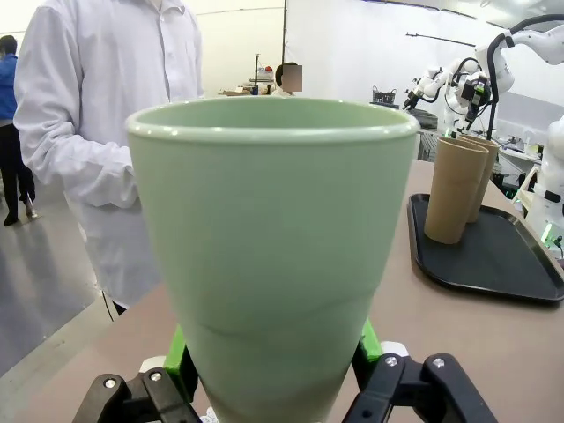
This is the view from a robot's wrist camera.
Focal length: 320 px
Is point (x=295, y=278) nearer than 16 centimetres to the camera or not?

yes

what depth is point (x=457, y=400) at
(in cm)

approx. 7.1 centimetres

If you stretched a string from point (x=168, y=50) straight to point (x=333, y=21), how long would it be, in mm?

approx. 3314 millimetres

